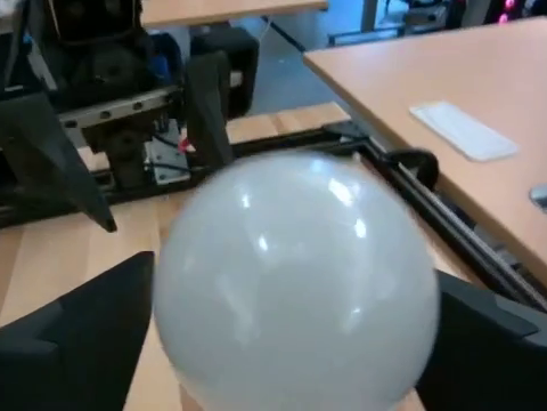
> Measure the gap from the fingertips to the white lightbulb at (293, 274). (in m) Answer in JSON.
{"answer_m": 0.040}
